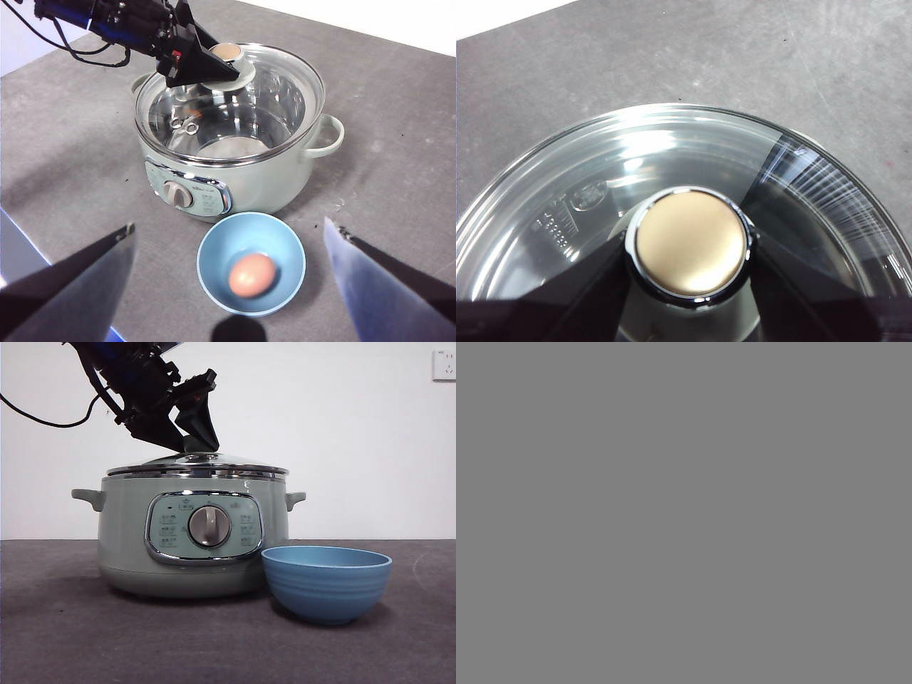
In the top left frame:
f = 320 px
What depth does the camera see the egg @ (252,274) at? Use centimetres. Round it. 36 centimetres
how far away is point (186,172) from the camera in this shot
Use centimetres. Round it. 36 centimetres
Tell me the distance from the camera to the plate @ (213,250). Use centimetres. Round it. 39 centimetres
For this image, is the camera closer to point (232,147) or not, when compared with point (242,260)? No
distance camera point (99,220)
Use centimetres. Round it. 46 centimetres
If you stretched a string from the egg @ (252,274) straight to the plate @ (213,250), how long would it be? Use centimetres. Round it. 6 centimetres
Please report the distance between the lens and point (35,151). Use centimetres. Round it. 56 centimetres
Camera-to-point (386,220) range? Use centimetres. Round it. 44 centimetres
